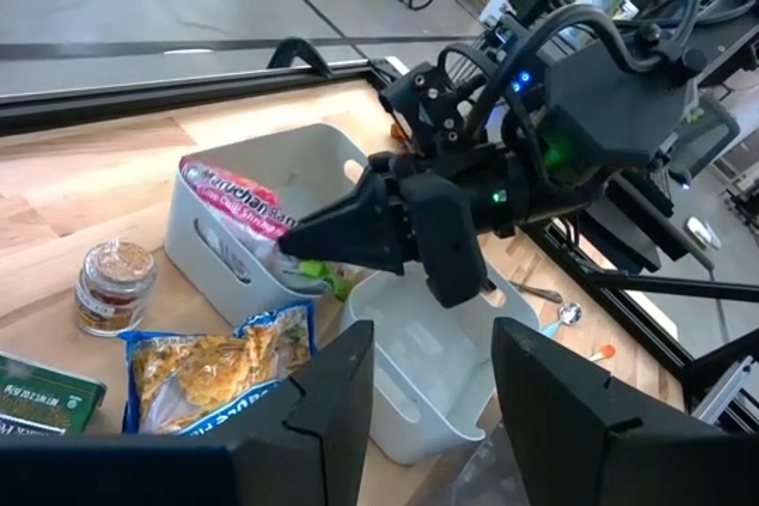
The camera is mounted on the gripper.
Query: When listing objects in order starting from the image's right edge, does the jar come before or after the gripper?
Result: after
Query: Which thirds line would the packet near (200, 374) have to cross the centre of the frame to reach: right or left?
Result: right
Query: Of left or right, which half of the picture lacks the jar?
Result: right
